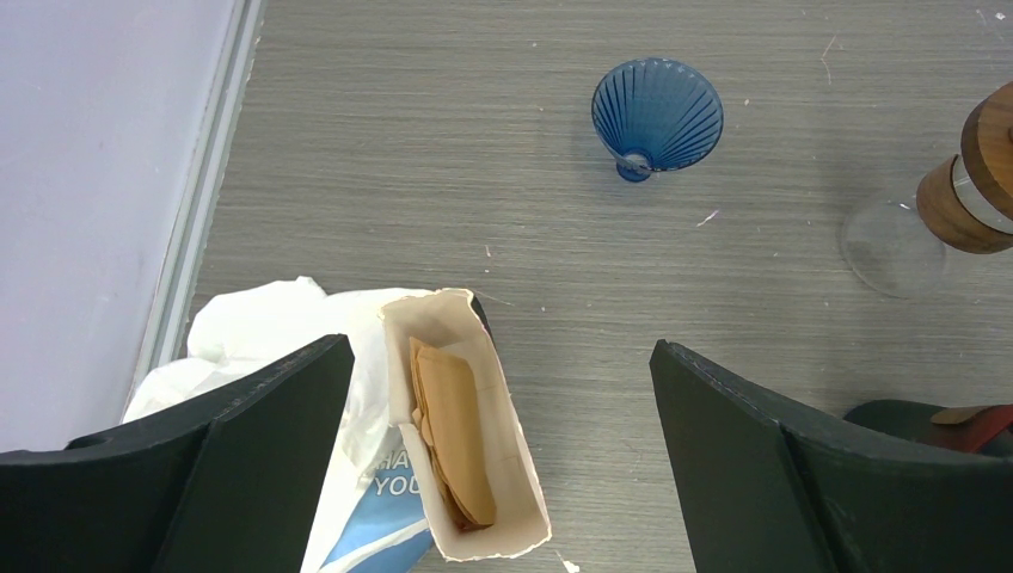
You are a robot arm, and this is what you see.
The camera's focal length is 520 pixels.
breadth of the blue ribbed cone:
8.9 cm
